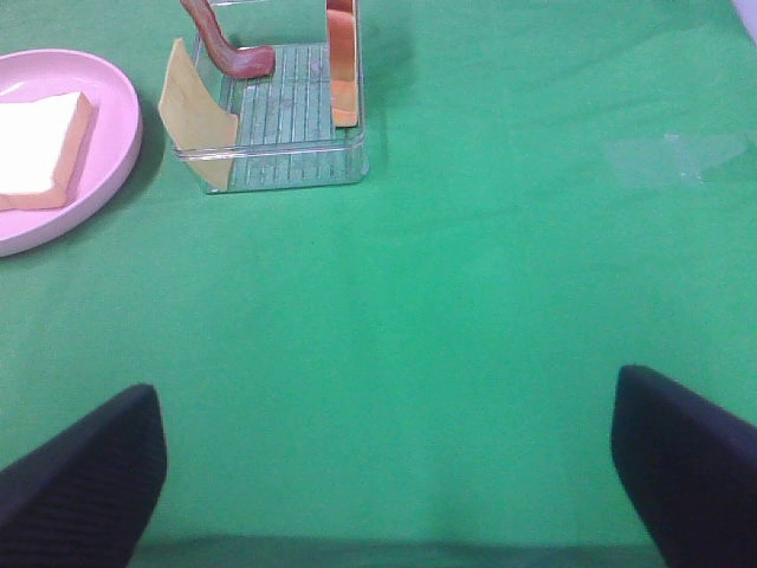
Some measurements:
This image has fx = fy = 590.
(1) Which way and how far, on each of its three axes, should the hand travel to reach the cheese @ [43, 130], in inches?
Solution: left: 9.6 inches / up: 0.2 inches / forward: 14.1 inches
